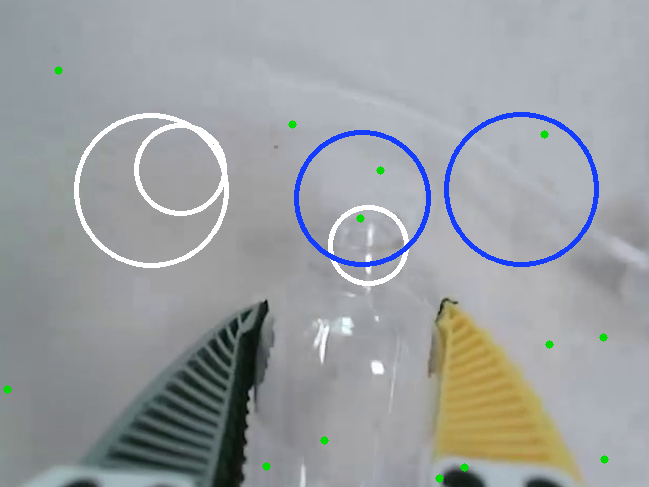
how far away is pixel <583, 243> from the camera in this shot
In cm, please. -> 12.8 cm
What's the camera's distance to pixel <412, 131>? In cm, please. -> 12.1 cm
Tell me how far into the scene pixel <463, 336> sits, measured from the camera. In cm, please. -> 11.4 cm
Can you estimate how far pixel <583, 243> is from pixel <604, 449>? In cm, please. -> 6.9 cm
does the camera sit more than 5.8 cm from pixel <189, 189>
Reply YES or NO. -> YES
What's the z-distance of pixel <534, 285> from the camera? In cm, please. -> 13.3 cm
